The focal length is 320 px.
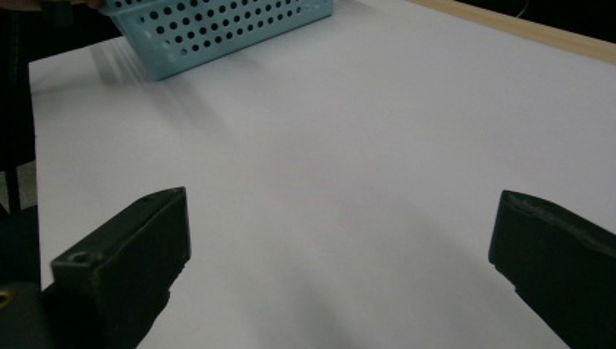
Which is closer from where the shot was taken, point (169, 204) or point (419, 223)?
point (169, 204)

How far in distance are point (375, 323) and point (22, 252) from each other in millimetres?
333

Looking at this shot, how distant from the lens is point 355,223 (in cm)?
21.0

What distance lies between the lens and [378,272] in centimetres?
18.5

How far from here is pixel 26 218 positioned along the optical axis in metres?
0.330

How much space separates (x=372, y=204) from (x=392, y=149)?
5.9 centimetres

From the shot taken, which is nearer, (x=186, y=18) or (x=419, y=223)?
(x=419, y=223)

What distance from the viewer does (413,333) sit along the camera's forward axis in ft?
0.526

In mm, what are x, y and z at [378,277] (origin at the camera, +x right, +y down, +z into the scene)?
(41, 60, 183)

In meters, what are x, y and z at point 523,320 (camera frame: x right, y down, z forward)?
(0.110, 0.074, 0.159)

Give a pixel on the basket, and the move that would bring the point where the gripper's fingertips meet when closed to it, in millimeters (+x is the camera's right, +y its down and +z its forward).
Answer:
(220, 29), offset (-114, -181, 267)

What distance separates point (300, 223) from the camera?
21.5cm

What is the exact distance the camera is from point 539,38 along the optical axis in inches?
15.24

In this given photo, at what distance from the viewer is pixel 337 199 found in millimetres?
225

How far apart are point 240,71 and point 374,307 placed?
0.983ft

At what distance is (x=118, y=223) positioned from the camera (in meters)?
0.068

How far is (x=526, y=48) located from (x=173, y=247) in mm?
406

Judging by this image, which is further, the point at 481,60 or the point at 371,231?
the point at 481,60
